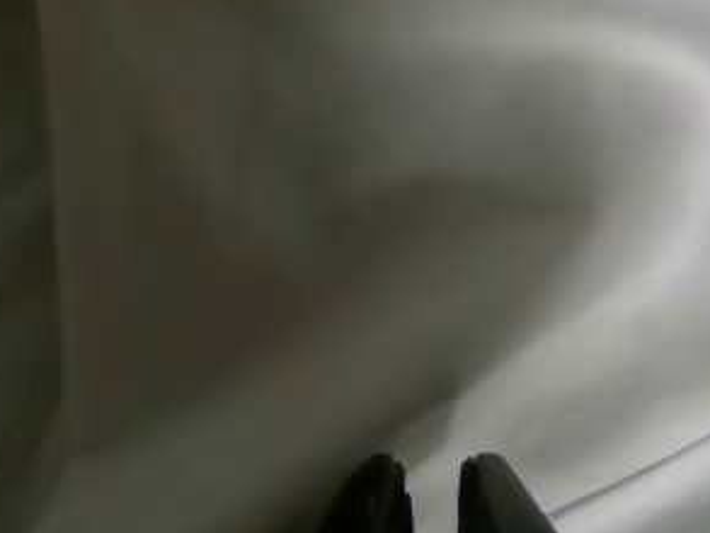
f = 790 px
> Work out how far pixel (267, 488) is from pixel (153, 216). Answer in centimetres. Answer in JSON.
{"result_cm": 3.8}
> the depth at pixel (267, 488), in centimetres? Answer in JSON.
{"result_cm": 10.7}
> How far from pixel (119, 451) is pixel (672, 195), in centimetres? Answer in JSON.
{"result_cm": 8.6}
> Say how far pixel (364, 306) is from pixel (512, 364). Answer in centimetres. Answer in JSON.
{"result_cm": 2.4}
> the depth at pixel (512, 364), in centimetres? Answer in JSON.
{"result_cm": 11.4}
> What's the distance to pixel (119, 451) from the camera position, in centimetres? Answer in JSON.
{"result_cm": 10.6}
